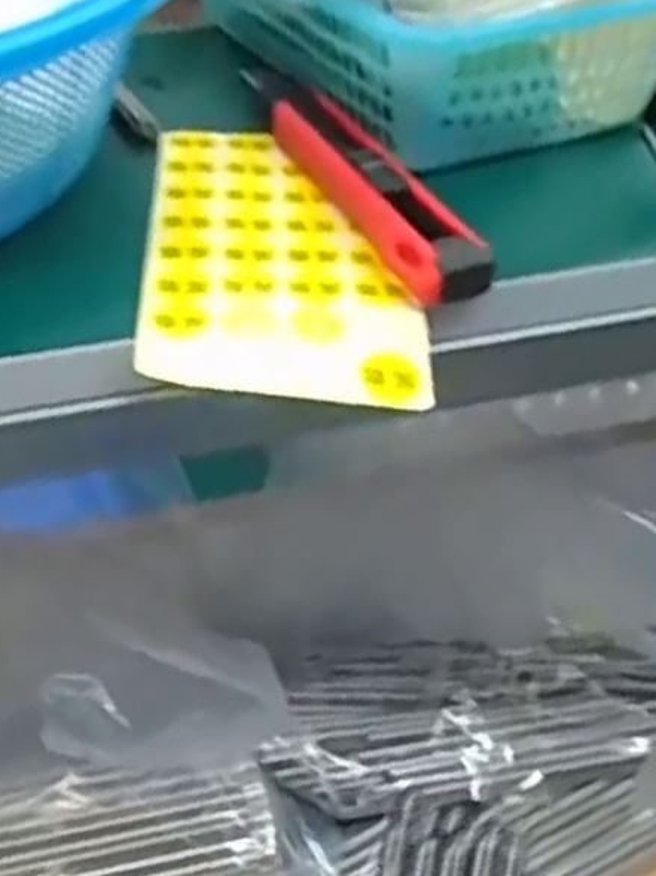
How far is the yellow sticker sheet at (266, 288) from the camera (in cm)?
41.2
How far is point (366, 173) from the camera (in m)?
0.421
